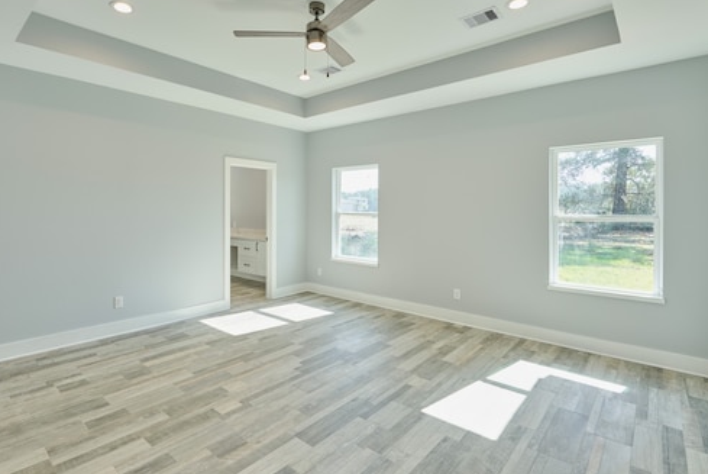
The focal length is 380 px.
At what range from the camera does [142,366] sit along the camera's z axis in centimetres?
333

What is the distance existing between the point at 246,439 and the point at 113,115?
140 inches

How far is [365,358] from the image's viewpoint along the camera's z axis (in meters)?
3.74

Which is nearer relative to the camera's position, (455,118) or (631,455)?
(631,455)

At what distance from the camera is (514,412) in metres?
2.93

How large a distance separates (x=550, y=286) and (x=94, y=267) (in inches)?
192

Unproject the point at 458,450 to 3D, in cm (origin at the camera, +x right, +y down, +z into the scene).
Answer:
(60, 126, 245)

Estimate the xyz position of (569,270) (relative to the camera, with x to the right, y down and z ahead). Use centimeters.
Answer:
(222, 33, 433)

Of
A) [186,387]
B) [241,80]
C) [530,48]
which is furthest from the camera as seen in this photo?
[241,80]

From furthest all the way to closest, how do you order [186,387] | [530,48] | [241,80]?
[241,80] > [530,48] > [186,387]

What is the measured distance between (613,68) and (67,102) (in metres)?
5.30

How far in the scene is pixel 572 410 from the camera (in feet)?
9.84

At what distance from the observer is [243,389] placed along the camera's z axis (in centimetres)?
302

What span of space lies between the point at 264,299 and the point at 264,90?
3.09 m

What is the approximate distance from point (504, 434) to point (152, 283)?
12.6 ft

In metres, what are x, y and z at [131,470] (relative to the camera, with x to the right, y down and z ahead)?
(-1.22, 1.27, 2.04)

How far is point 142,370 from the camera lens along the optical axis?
325 centimetres

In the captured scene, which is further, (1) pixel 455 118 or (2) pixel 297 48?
(1) pixel 455 118

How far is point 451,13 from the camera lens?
3.11m

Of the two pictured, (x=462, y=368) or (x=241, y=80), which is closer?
(x=462, y=368)

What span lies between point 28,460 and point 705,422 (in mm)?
4276

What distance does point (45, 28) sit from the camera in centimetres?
278

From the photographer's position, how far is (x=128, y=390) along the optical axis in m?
2.89
